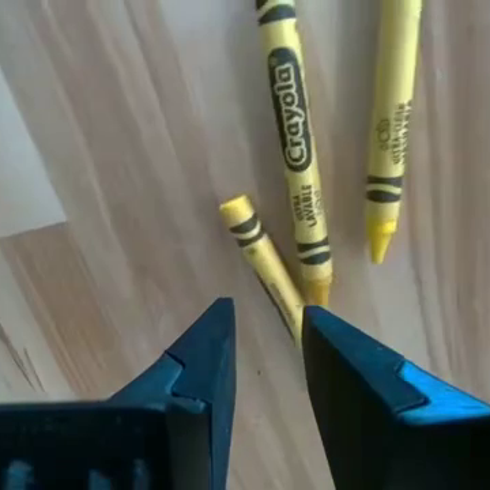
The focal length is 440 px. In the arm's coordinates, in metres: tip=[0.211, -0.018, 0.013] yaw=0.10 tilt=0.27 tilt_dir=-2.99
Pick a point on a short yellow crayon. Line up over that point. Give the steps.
Short yellow crayon: pixel (256, 252)
Where the gripper would land: (294, 278)
Error right in the picture: about -0.012 m
Error up in the picture: about 0.007 m
Picture right, in the arm's axes = (cos(yaw), sin(yaw)) = (cos(0.10), sin(0.10)) = (0.995, 0.100)
Picture up, in the arm's axes = (-sin(yaw), cos(yaw)) = (-0.100, 0.995)
Move = error right * picture right + error up * picture up = -0.012 * (0.995, 0.100) + 0.007 * (-0.100, 0.995) = (-0.013, 0.006) m
Goal = tip + move = (0.211, -0.018) + (-0.013, 0.006) = (0.198, -0.012) m
Length of the move = sqrt((-0.013)^2 + 0.006^2) = 0.014 m
Lined up already (within 0.02 m)? 0.014 < 0.02, so yes
